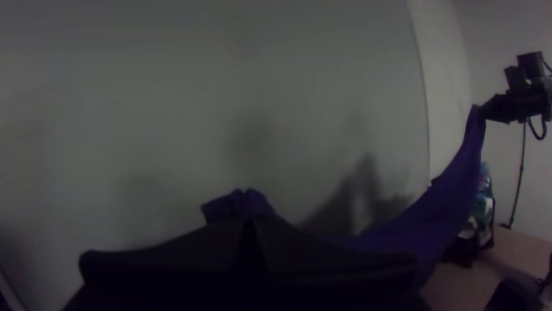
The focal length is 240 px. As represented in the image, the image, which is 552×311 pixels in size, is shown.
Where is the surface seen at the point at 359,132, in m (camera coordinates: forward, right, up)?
(0.851, 0.306, 0.081)

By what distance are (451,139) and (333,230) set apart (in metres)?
1.098

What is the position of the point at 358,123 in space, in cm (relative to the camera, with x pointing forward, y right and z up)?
(84.2, 29.9, 11.3)

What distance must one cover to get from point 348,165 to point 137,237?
71.9 centimetres

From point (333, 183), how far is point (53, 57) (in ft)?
3.114

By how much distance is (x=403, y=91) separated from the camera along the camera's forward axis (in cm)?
95.8

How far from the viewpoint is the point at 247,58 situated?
63.4 cm

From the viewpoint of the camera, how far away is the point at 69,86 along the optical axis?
426mm

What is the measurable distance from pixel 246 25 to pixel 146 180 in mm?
505

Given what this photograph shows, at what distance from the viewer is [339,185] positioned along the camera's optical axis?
0.838 meters

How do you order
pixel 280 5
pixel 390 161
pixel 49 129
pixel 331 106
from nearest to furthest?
pixel 49 129, pixel 280 5, pixel 331 106, pixel 390 161

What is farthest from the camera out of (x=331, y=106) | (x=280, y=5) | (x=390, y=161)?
(x=390, y=161)

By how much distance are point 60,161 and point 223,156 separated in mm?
444

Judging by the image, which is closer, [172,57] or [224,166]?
[172,57]

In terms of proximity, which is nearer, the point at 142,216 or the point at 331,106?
the point at 142,216

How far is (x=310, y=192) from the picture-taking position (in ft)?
2.567

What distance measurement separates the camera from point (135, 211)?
54.1 centimetres

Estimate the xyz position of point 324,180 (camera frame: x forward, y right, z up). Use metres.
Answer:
(0.803, 0.165, -0.082)

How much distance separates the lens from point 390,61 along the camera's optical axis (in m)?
0.899

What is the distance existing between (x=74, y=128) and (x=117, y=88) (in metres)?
0.153

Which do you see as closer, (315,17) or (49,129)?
(49,129)

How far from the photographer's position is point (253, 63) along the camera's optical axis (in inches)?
25.31

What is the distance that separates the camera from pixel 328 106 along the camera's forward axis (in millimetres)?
774
